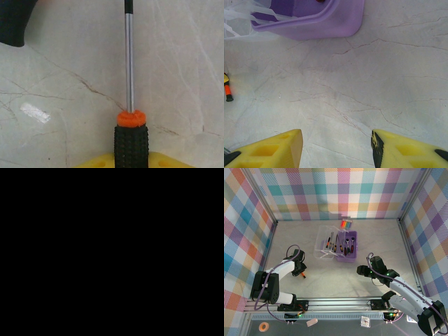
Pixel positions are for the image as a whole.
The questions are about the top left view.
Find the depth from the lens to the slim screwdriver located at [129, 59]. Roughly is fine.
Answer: 3 inches
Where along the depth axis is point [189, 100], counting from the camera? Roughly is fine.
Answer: 3 inches
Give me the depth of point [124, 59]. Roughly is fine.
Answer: 3 inches
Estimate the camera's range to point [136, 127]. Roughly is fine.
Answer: 3 inches
